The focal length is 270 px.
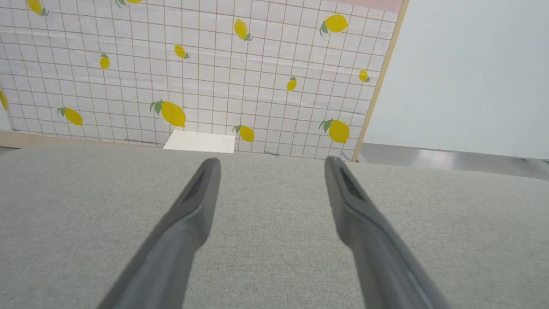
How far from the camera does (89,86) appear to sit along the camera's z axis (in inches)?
31.91

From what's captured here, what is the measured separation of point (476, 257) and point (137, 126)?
3.106 feet

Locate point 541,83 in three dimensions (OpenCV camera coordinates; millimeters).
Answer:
(1173, -311, 1150)

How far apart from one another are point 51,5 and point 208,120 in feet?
1.80

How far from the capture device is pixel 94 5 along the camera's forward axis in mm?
694

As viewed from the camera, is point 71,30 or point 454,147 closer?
point 71,30

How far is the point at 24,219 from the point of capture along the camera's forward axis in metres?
0.26

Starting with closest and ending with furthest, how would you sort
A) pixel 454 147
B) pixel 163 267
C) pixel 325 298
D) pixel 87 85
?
1. pixel 163 267
2. pixel 325 298
3. pixel 87 85
4. pixel 454 147

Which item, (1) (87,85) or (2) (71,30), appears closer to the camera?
(2) (71,30)

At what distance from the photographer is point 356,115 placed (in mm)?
952

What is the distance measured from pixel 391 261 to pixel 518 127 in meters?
1.65

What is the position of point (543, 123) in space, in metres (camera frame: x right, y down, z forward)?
(1.288, -0.146, 1.264)

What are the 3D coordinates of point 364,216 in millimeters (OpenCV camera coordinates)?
(26, 18, 79)

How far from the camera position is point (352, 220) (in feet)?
0.27

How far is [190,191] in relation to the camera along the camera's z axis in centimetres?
8.8

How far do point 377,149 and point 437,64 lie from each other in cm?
41.7

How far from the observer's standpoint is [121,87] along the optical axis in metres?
0.82

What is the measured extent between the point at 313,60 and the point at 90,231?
75.7 cm

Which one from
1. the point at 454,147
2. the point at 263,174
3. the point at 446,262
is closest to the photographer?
the point at 446,262

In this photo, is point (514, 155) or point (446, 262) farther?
point (514, 155)

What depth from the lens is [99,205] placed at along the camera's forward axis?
0.29 m

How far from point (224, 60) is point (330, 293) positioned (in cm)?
73.7

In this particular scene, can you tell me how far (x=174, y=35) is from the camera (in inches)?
29.88
